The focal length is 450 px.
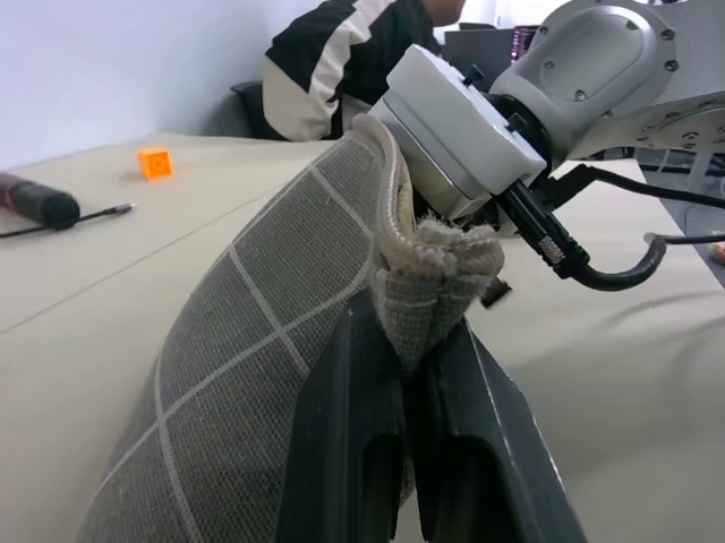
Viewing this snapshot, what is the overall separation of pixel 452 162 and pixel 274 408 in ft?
0.25

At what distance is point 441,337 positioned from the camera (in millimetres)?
68

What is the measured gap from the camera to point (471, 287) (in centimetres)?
6.5

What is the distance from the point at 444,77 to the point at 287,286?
0.07m

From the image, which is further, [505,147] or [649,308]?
[649,308]

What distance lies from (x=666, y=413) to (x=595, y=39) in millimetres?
159

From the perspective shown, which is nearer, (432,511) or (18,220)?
(432,511)

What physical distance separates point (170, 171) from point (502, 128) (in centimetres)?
52.7

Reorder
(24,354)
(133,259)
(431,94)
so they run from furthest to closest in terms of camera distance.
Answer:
(133,259) > (24,354) > (431,94)

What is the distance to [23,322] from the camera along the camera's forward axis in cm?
26.0

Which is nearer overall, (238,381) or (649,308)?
(238,381)

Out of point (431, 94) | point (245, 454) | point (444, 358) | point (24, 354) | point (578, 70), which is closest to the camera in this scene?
point (444, 358)

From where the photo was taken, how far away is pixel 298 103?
778 mm

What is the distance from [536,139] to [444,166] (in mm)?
69

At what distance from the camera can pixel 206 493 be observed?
90 millimetres

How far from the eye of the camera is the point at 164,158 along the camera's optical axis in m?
0.55

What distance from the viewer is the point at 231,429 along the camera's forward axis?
3.75 inches

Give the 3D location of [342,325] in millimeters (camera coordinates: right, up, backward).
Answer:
(-3, -9, -74)

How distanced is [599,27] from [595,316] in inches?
6.19

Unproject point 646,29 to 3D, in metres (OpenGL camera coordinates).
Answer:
(0.108, 0.091, -0.164)

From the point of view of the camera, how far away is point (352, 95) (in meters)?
0.90

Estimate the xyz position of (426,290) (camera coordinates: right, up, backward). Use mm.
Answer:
(9, -2, -62)

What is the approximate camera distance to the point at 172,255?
1.127 feet
